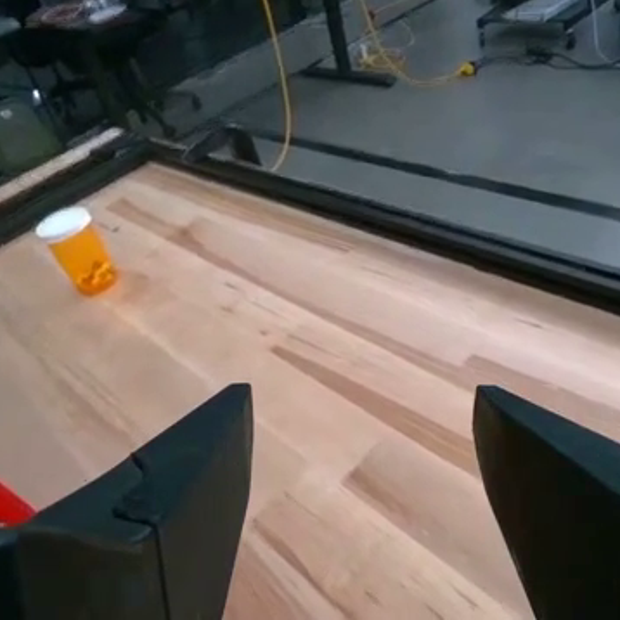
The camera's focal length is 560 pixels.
Does the white cap @ (x=71, y=219) have to shift right or left so it's in the horizontal middle of the photo?
[A] right
[B] left
A
Is advancing the gripper 20 cm enough to take its fingertips past the white cap @ (x=71, y=219)?
[A] No
[B] Yes
A
